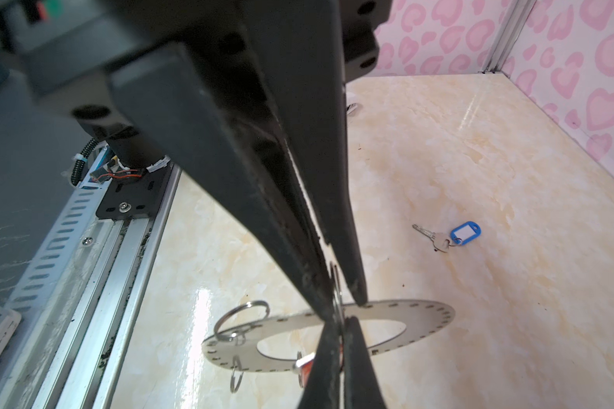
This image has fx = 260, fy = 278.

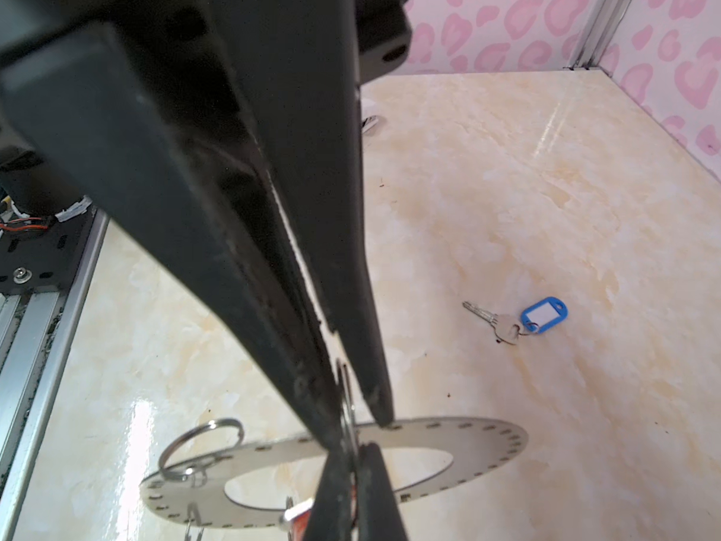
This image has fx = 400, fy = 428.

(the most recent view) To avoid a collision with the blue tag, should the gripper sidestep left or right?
Left.
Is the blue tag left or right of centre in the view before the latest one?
Right.
